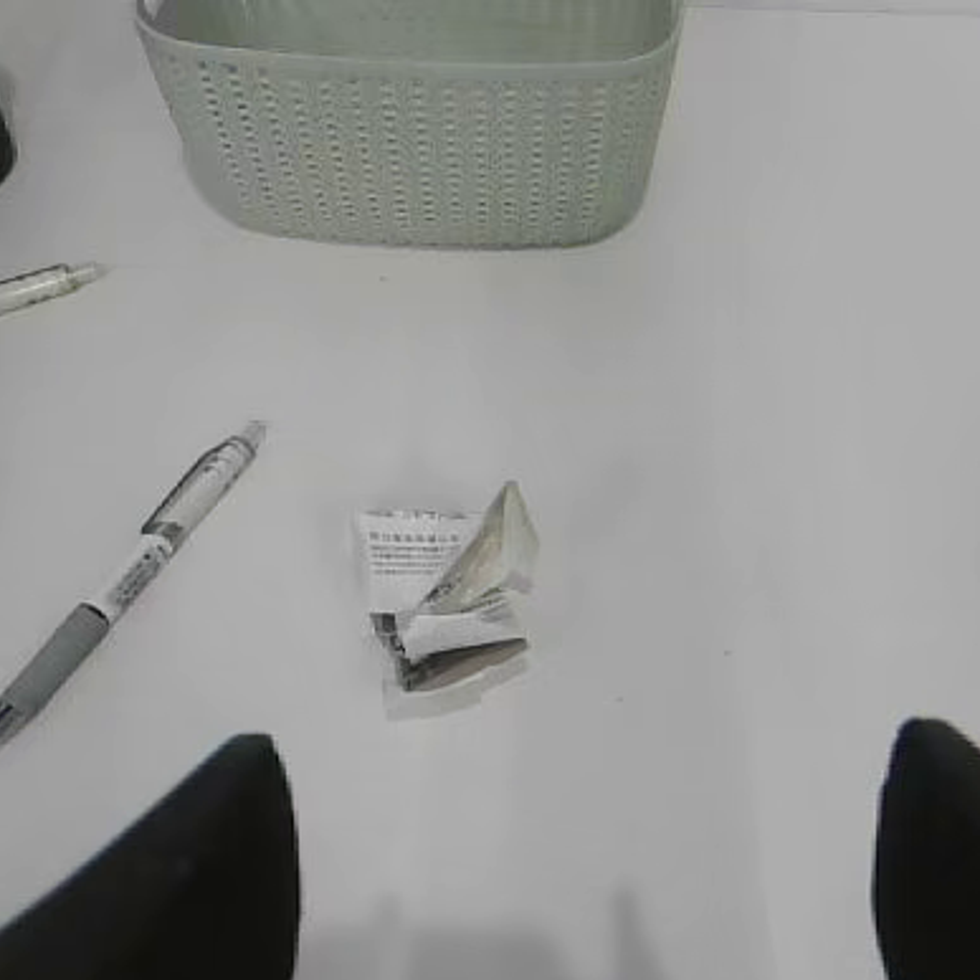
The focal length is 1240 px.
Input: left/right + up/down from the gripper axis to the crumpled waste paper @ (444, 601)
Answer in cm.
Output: Aligning the claw with the crumpled waste paper @ (444, 601) in gripper coordinates takes 4.3 cm left and 10.0 cm down.
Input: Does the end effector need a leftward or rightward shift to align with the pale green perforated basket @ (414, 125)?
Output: Left.
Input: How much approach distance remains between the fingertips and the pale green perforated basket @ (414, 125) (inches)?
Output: Roughly 15.6 in ahead of the tips.
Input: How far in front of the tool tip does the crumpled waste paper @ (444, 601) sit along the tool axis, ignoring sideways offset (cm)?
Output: 25.2 cm ahead.
